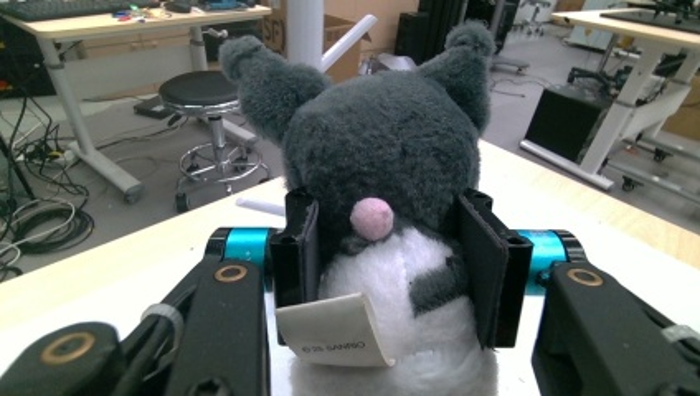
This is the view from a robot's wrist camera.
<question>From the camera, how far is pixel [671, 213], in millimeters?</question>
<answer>about 1664 mm</answer>
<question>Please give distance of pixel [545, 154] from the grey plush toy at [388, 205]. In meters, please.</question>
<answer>about 2.205 m</answer>
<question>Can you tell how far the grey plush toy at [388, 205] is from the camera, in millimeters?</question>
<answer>about 83 mm</answer>
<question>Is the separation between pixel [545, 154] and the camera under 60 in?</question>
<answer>no</answer>
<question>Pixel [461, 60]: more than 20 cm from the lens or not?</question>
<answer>no</answer>
